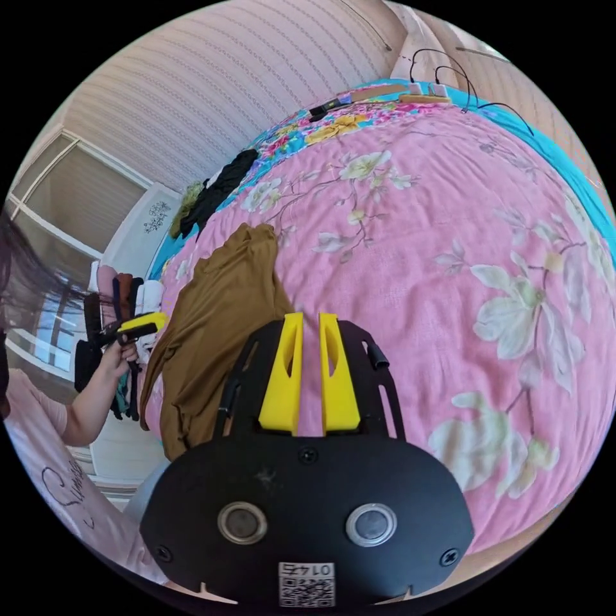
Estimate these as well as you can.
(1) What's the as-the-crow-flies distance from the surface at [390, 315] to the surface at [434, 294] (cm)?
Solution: 4.5
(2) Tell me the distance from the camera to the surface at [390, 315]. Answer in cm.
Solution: 14.8
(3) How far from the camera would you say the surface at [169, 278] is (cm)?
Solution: 60.2
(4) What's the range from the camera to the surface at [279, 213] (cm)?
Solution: 29.3
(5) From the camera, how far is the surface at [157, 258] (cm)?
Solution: 104.6
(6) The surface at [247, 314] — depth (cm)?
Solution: 24.8
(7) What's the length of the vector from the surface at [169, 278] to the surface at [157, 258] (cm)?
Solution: 75.9
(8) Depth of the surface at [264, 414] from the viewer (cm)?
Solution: 6.1
